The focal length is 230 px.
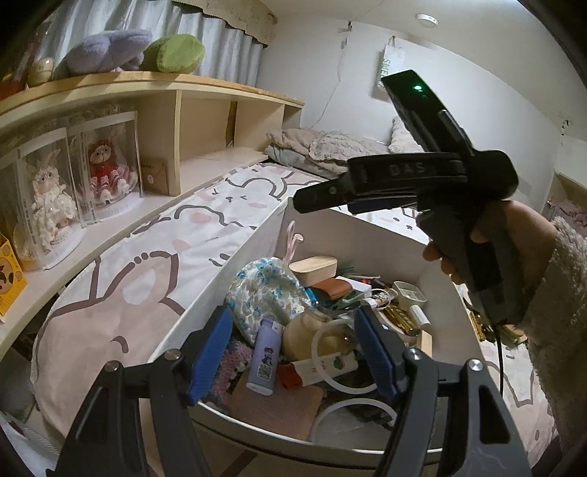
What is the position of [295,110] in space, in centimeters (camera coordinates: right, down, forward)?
(2.3, -85.5, 117.8)

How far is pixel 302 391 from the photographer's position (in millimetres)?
164

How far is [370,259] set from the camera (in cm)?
35.8

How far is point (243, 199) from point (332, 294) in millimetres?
383

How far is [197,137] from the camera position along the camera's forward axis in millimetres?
783

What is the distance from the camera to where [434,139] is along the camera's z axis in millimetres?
112

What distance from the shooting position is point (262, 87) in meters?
1.143

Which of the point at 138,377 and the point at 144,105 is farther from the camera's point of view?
the point at 144,105

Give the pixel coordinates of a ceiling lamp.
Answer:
[425, 18]

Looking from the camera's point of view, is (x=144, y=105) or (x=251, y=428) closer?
(x=251, y=428)

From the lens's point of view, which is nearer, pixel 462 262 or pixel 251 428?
pixel 251 428

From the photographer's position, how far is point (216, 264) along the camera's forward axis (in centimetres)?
33.9

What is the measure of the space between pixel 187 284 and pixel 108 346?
14.3 centimetres

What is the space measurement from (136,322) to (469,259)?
1.107 feet

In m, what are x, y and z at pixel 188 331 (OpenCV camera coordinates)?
(-0.069, 0.054, 0.134)

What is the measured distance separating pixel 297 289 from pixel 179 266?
0.185 meters

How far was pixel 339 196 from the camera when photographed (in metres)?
0.140

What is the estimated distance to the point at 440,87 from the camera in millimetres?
826
